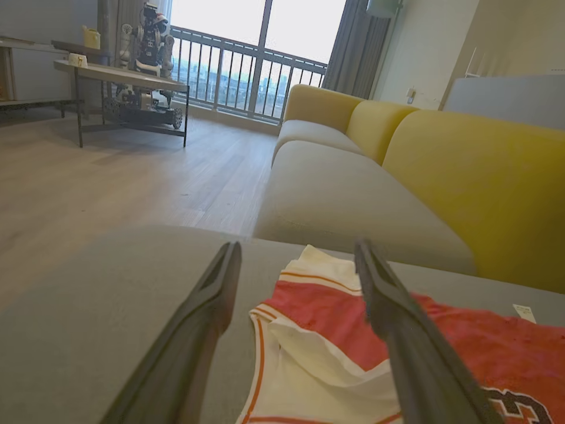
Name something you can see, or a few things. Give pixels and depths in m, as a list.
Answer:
- grey seat cushion (65, 330): 0.272 m
- small tag (524, 312): 0.414 m
- desk (119, 74): 1.767 m
- red basketball jersey (515, 353): 0.315 m

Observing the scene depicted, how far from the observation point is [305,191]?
82.1 cm

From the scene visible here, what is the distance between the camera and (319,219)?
701 millimetres

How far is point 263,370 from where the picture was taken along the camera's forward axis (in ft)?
0.854

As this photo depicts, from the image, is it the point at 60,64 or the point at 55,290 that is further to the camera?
the point at 60,64

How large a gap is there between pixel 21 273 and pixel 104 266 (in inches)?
28.13

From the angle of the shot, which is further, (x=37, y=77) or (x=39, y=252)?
(x=37, y=77)

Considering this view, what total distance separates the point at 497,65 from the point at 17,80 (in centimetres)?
301.6

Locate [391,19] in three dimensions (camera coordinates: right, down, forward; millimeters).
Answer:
(1213, -2151, 3033)

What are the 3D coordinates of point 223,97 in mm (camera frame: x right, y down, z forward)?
(-745, -1463, 3637)

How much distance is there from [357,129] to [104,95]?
2.132 m

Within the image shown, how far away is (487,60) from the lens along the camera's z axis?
1.570 metres

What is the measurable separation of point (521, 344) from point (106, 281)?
507 millimetres

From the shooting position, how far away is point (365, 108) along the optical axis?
7.185 feet

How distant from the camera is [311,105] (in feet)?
8.702

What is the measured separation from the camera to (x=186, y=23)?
3402mm

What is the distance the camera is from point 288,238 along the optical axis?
0.679 meters

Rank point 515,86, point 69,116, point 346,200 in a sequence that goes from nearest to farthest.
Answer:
point 346,200 < point 515,86 < point 69,116
